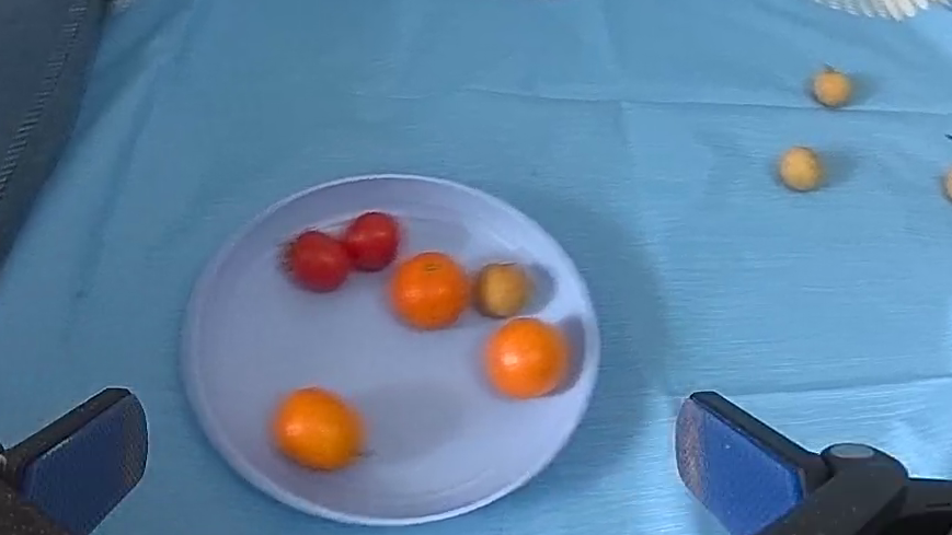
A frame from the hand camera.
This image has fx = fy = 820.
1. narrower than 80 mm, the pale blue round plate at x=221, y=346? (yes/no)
No
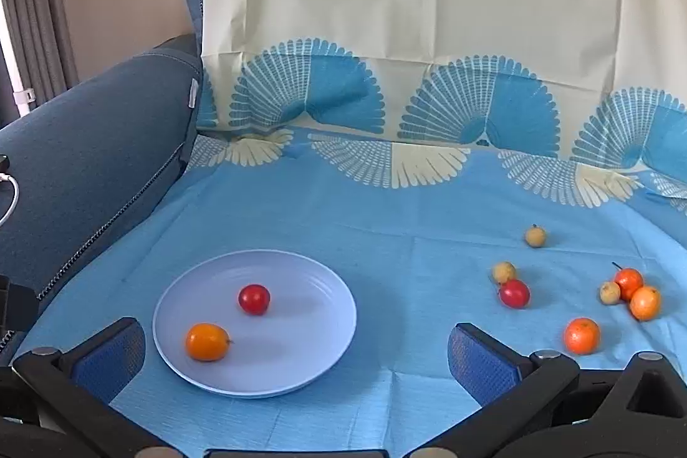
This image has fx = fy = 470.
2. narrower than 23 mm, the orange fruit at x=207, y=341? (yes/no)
No
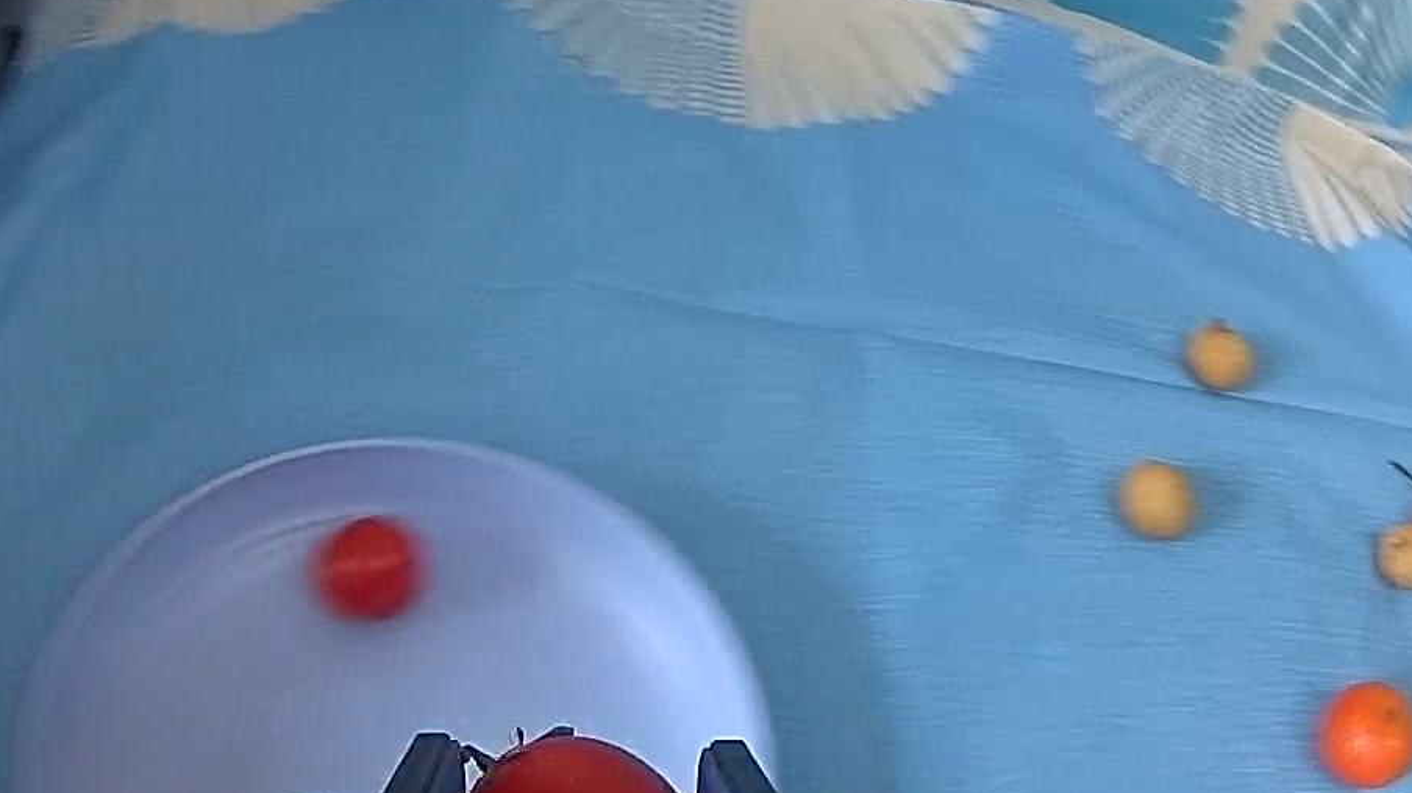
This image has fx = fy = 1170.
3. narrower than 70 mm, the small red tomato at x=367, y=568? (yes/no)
Yes
